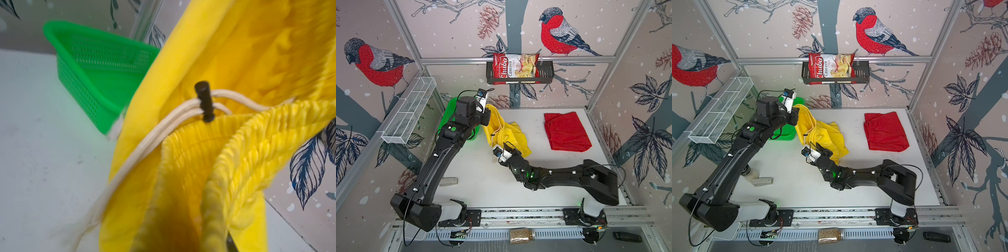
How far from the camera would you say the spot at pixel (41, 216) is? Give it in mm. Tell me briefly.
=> It's roughly 252 mm from the lens.
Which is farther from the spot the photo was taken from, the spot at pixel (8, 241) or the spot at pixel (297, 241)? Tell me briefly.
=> I'd go with the spot at pixel (297, 241).
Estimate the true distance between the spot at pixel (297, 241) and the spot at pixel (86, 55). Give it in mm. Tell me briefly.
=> roughly 721 mm
